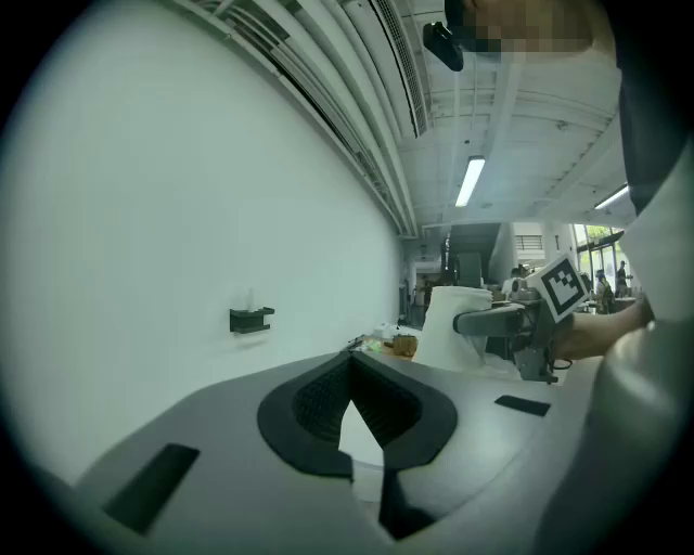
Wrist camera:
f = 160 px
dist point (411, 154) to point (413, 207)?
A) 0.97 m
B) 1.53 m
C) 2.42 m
B) 1.53 m

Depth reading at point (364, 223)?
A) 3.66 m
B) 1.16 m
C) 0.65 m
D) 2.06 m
D) 2.06 m

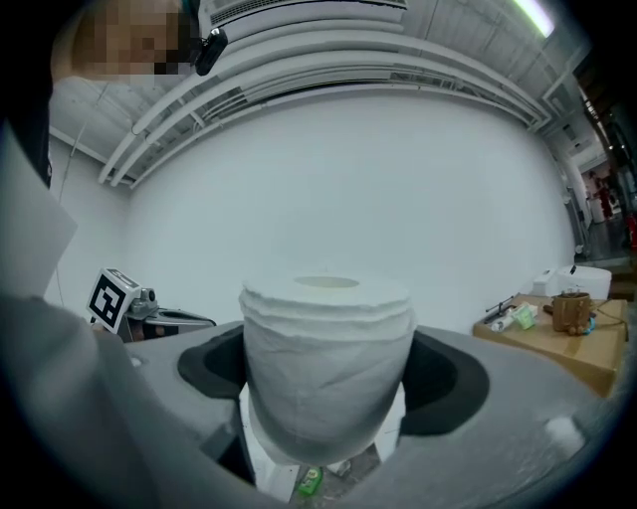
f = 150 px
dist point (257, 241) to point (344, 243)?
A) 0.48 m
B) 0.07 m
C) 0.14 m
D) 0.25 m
A) 0.48 m

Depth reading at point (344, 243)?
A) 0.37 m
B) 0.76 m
B) 0.76 m

